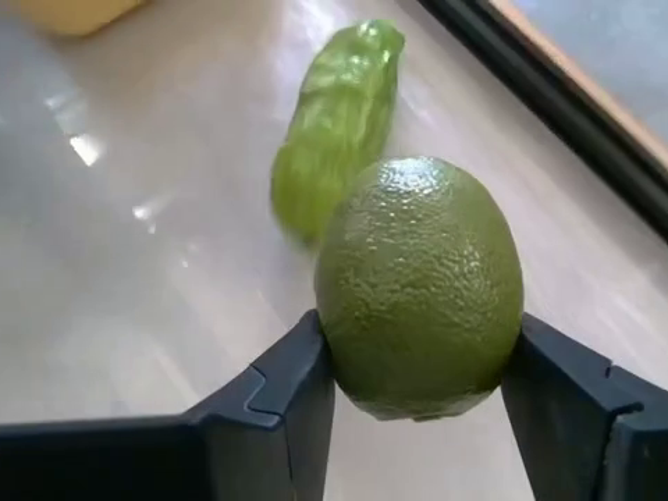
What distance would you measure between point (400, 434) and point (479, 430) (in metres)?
0.04

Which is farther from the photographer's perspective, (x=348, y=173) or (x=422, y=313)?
(x=348, y=173)

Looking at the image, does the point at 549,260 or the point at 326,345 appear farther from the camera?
the point at 549,260

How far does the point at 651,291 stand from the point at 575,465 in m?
0.18

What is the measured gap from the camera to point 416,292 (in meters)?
0.08

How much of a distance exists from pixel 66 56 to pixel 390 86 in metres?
0.19

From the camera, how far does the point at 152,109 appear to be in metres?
0.26

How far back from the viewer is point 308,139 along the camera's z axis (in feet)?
0.65

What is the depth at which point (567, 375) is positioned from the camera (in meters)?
0.07

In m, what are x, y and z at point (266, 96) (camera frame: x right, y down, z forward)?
(-0.036, -0.085, 0.254)

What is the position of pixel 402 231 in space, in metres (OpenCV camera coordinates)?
(0.013, -0.004, 0.084)

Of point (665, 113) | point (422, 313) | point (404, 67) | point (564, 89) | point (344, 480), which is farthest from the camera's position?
point (665, 113)

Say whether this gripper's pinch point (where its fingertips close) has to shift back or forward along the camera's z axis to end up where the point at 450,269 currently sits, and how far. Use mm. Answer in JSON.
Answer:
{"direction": "back", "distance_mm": 27}

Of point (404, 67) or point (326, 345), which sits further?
point (404, 67)

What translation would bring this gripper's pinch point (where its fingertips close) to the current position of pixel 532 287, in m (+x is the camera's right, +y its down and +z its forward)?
(0.075, -0.001, 0.106)

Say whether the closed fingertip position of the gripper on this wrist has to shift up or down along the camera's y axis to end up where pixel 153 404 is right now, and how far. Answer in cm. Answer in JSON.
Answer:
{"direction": "down", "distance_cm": 5.1}

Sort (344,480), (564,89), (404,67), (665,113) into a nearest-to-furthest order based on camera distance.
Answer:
(344,480) < (564,89) < (404,67) < (665,113)

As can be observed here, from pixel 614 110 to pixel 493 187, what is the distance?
72 mm

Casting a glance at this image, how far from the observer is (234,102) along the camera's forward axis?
0.26m

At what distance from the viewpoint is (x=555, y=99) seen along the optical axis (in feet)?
0.72

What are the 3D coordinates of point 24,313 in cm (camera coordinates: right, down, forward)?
(-14.6, 3.0, 23.0)

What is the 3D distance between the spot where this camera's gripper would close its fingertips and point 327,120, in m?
0.12

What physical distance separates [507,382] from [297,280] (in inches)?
5.63

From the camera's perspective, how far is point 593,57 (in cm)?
105.3

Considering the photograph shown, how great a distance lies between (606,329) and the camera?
0.670 feet

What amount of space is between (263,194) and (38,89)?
0.14m

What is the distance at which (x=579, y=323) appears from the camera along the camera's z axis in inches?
8.12
